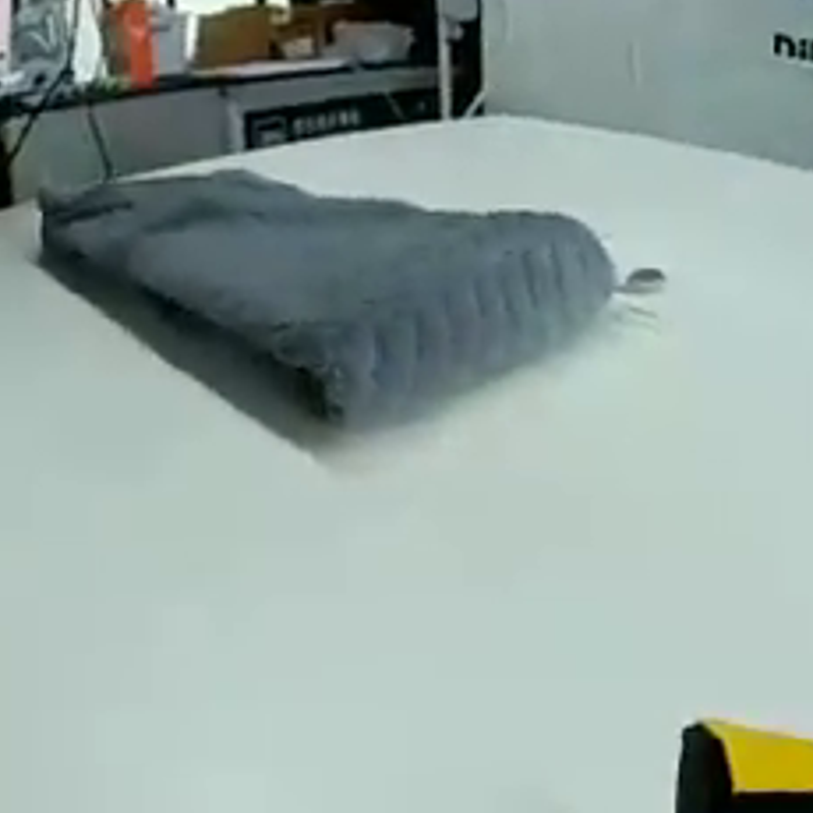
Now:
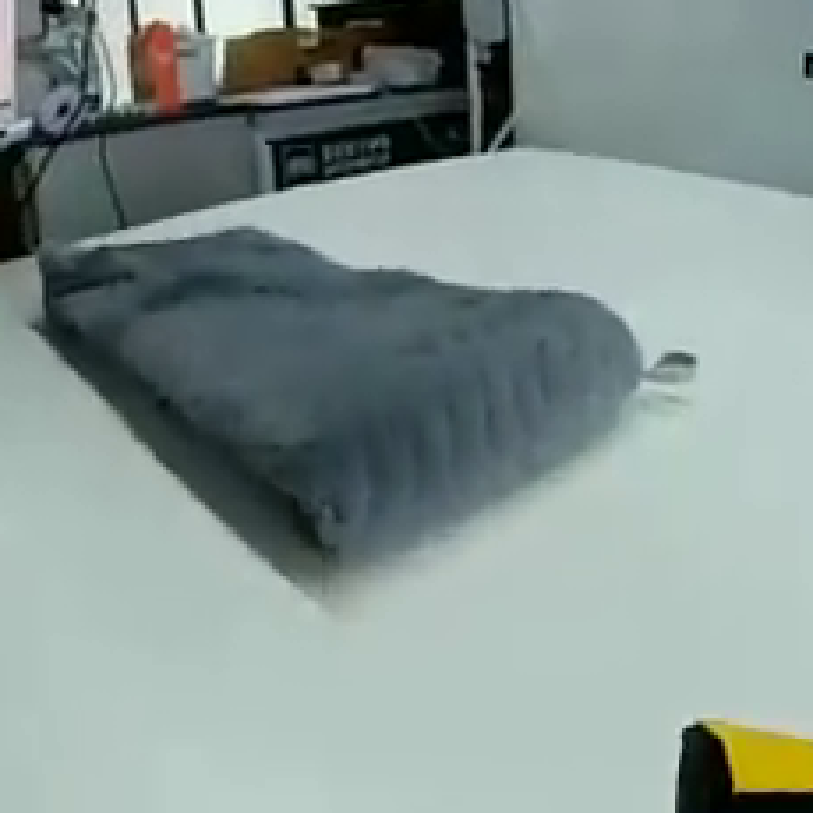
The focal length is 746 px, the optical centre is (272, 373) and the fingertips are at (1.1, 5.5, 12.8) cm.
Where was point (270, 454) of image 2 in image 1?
[278, 332]
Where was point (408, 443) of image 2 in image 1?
[410, 323]
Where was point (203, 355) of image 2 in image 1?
[208, 263]
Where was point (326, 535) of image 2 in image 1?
[334, 397]
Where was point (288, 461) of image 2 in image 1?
[296, 337]
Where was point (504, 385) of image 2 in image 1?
[493, 285]
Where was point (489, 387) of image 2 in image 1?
[480, 285]
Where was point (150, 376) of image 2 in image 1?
[156, 285]
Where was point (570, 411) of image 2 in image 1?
[554, 312]
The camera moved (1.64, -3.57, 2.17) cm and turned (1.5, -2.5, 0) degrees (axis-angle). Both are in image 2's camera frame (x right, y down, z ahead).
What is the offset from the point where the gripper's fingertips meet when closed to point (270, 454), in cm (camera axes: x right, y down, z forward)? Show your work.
Match in image 1: (278, 332)
Lens distortion: small
Corrected for the turn = (278, 332) rotated by (-1.5, 2.5, 0) degrees = (311, 352)
Shift in y = 352 - 454 = -102 px
Pixels from centre = 352 - 373 = -21 px
Depth = (focal length * move down - pixels from centre * move ahead) / shift = (746 * (-3.57) - (-21) * 2.17) / (-102) = (-2663.22 - (-45.57)) / (-102) = -2617.65 / (-102) = 25.7 cm
Right of the camera = (x - centre x) * depth / focal length = (270 - 272) * 25.7 / 746 = -0.1 cm
Down from the camera = (y - centre y) * depth / focal length = (454 - 373) * 25.7 / 746 = 2.8 cm
Offset = (right, down, depth) - fingertips = (-0.1, 2.8, 25.7) - (1.1, 5.5, 12.8) = (-1.2, -2.7, 12.9) cm
If I closed now, would that point be between the fingertips? no
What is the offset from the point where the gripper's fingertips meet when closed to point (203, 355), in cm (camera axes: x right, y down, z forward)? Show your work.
Match in image 1: (208, 263)
Lens distortion: small
Corrected for the turn = (208, 263) rotated by (-1.5, 2.5, 0) degrees = (241, 283)
Shift in y = 283 - 355 = -72 px
Pixels from centre = 283 - 373 = -90 px
Depth = (focal length * move down - pixels from centre * move ahead) / shift = (746 * (-3.57) - (-90) * 2.17) / (-72) = (-2663.22 - (-195.3)) / (-72) = -2467.92 / (-72) = 34.3 cm
Right of the camera = (x - centre x) * depth / focal length = (203 - 272) * 34.3 / 746 = -3.2 cm
Down from the camera = (y - centre y) * depth / focal length = (355 - 373) * 34.3 / 746 = -0.8 cm
Offset = (right, down, depth) - fingertips = (-3.2, -0.8, 34.3) - (1.1, 5.5, 12.8) = (-4.3, -6.3, 21.5) cm
If I closed now, would that point be between the fingertips? no
